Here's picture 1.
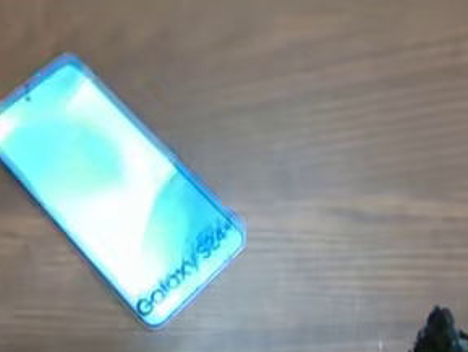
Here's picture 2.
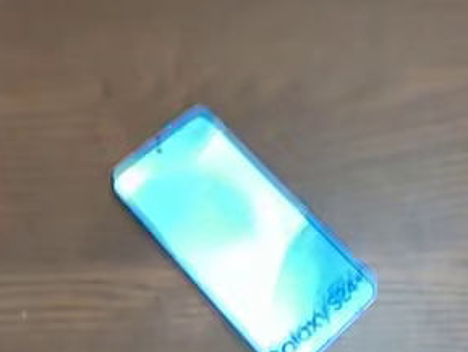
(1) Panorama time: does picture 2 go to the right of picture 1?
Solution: no
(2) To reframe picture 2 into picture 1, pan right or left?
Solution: right
